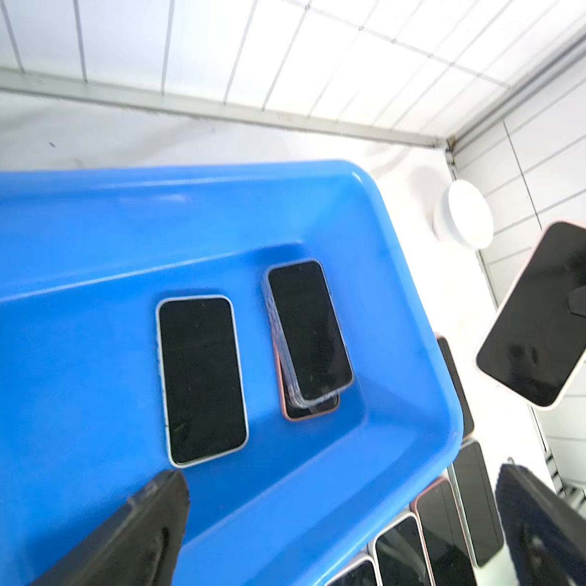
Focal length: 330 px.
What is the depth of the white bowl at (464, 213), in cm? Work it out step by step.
True size ~ 11.2 cm
Edge pixels: (458, 243), (473, 185)
Size in pixels = sqrt((473 - 458)**2 + (243 - 185)**2) = 60 px
Depth = focal length * true size / size in pixels = 330 * 11.2 / 60 = 61.6 cm
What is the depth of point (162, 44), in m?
0.35
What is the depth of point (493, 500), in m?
0.51
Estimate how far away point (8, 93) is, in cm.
30.9
